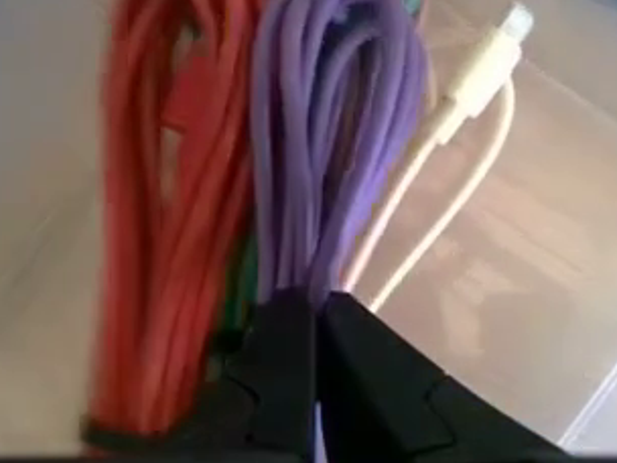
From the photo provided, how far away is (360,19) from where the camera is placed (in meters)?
0.12

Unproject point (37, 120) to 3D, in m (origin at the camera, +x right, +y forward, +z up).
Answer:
(-0.064, 0.149, 0.026)

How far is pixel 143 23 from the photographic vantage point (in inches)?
4.75

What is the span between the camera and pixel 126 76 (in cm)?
12.0

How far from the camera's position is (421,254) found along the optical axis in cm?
14.3

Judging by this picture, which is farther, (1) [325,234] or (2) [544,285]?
(2) [544,285]

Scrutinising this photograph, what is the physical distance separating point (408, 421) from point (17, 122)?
0.401 ft

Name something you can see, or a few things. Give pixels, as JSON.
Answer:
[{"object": "purple cable", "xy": [317, 110]}]

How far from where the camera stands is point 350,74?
116 millimetres

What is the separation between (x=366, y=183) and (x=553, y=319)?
0.06m

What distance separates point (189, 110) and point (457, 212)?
0.202ft

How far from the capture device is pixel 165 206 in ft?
0.39

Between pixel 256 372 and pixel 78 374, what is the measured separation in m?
0.09

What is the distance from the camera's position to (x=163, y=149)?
4.80 inches

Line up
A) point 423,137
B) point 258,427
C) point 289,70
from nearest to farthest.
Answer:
point 258,427 → point 289,70 → point 423,137

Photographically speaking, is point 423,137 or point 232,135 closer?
point 232,135

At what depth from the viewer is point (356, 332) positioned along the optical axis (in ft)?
0.30

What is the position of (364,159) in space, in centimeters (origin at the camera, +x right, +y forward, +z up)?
(0.9, 11.2, 1.2)
